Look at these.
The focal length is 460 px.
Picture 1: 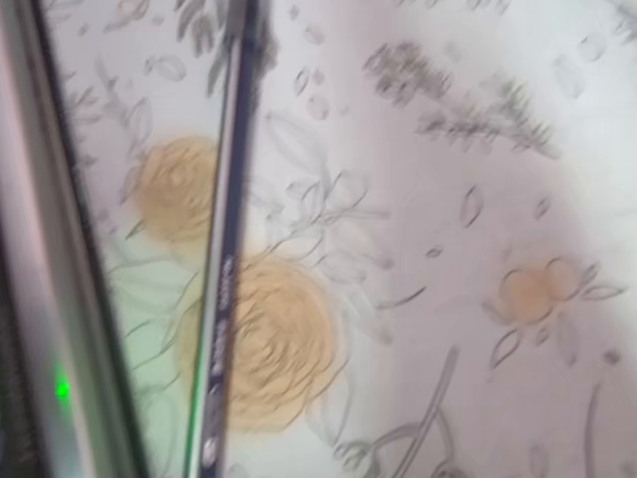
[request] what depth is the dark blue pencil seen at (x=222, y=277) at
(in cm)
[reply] 11.1 centimetres.
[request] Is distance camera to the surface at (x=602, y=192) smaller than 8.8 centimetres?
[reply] Nope.
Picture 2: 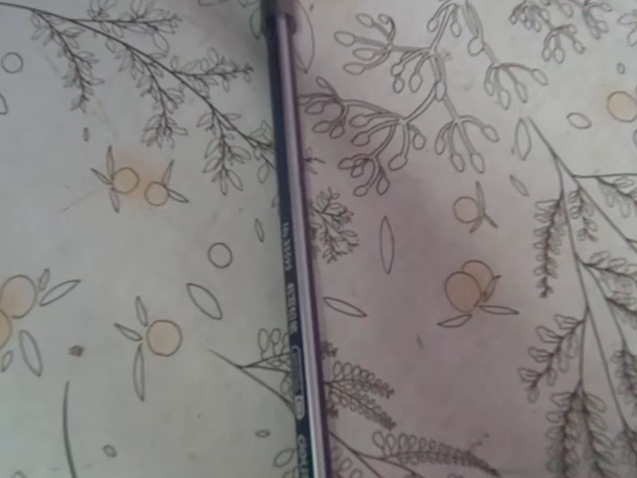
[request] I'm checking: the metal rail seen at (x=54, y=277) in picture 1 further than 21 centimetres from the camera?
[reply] Nope.
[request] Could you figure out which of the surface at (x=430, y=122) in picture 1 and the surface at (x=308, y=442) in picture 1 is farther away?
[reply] The surface at (x=430, y=122) in picture 1.
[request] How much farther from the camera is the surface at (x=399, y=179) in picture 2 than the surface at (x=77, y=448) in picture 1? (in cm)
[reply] 2.2 centimetres.
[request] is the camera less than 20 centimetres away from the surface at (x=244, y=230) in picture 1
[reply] Yep.
